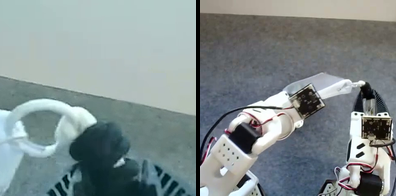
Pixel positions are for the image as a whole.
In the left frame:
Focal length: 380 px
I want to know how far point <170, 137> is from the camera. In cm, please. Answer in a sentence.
Relative to the camera, point <170, 137> sits at a depth of 47 cm.
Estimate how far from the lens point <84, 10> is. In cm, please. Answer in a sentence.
From where the picture was taken, point <84, 10> is about 48 cm away.
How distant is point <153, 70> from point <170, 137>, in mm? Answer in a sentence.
The Euclidean distance from point <170, 137> to point <153, 70> measures 105 mm.
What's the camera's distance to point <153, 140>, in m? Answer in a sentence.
From the lens, point <153, 140> is about 0.46 m away.
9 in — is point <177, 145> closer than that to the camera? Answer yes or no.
No
